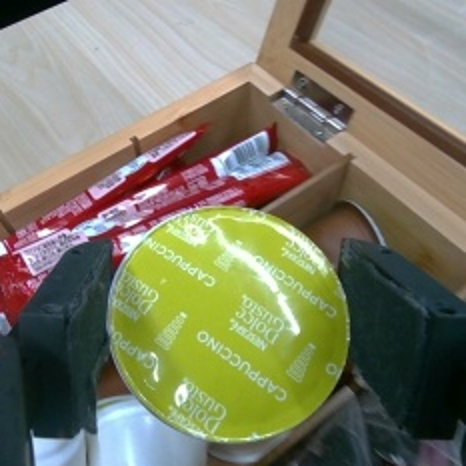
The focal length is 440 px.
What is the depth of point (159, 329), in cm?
8.4
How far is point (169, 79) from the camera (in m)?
0.342
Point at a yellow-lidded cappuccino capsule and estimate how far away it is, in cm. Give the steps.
Position in the image: (229, 323)
Edges: (109, 325), (349, 325)
Apparent size = 349 - 109 = 240 px
True size: about 4.7 cm
Distance = focal length * true size / apparent size = 440 * 4.7 / 240 = 8.6 cm
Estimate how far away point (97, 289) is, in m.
0.083
